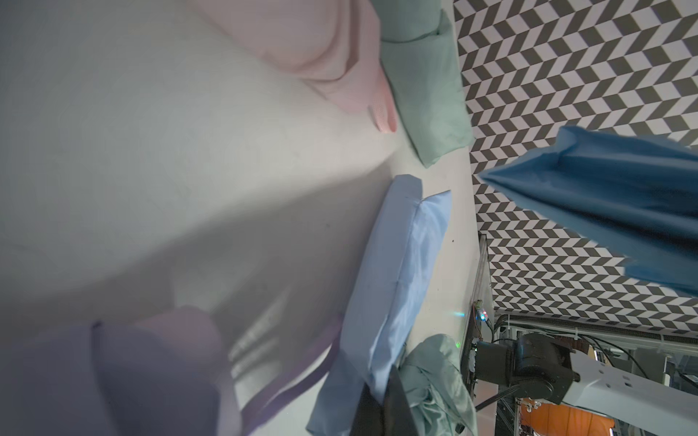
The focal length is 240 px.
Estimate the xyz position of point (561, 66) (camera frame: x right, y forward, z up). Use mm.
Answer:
(329, 421, 273)

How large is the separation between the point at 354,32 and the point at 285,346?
0.428ft

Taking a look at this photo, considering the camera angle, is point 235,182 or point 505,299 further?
point 505,299

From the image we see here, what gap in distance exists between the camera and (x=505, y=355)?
1.345 feet

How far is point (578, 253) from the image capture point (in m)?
0.575

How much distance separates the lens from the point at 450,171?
0.365 m

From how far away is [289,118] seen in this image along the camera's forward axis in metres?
0.110

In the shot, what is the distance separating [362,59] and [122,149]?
0.298 ft

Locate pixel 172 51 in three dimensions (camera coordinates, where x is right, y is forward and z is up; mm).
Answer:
(-60, 74, 52)

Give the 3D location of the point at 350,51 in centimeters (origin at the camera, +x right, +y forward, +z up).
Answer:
(-0.8, 10.2, 7.1)

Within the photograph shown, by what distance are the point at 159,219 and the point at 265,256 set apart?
3.8 cm

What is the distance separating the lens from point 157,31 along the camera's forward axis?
0.072 m

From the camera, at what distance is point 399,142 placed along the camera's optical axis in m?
0.216

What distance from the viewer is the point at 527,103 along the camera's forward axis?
1.532 feet

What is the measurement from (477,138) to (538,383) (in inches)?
17.33

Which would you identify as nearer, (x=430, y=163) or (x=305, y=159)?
(x=305, y=159)

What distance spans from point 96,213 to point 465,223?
469 millimetres

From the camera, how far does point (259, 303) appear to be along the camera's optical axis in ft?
0.331

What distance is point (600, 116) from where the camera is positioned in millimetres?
435

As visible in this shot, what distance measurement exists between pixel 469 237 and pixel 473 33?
0.350m

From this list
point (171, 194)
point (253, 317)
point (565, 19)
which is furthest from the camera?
point (565, 19)

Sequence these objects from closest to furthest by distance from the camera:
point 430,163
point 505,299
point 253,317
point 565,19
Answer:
point 253,317 < point 430,163 < point 565,19 < point 505,299

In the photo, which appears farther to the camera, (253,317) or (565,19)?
(565,19)
